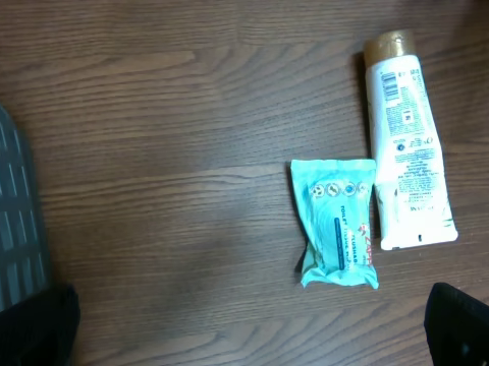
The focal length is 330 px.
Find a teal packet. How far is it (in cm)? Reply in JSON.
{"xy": [332, 182], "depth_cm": 32.4}
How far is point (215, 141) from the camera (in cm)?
33.4
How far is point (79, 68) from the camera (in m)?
0.321
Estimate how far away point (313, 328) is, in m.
0.342
